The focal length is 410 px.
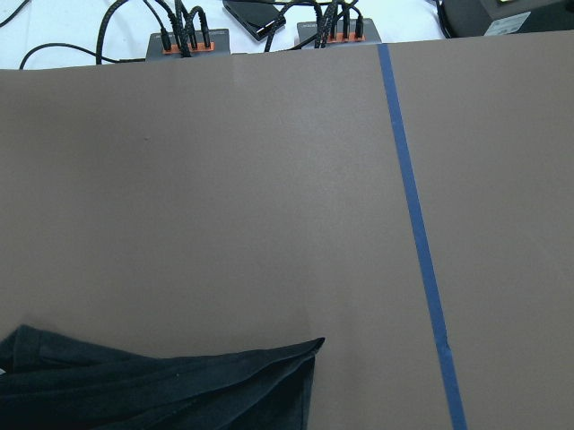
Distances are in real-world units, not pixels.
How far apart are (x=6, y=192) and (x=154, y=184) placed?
117mm

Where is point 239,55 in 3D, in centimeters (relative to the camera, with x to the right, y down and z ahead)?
(-4.4, -14.5, 38.1)

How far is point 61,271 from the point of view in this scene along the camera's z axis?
313 millimetres

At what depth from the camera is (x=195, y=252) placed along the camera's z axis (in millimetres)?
320

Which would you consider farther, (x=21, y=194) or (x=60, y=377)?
(x=21, y=194)

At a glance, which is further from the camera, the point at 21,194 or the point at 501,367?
the point at 21,194

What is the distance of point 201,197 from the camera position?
1.099 feet

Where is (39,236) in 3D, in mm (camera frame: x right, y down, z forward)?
(-193, 18, 321)

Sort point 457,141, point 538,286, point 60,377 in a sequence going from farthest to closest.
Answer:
point 457,141 > point 538,286 > point 60,377

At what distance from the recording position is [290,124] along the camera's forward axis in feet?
1.180

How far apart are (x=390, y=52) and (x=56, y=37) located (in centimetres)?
40.7

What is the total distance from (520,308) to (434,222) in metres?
0.089

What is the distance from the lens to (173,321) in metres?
0.303

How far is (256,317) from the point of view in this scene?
0.306 meters

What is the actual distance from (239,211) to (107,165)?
11.7cm

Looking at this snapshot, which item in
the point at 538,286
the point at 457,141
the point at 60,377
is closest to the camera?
the point at 60,377

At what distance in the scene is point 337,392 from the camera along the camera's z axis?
0.291 metres

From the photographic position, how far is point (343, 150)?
35.2 centimetres

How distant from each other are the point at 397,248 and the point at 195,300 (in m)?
0.160

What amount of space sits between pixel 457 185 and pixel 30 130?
362 mm

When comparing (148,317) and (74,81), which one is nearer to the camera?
(148,317)

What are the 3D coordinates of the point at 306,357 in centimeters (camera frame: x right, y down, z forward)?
(1.3, 10.2, 29.4)

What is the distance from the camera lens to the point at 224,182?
0.340 meters
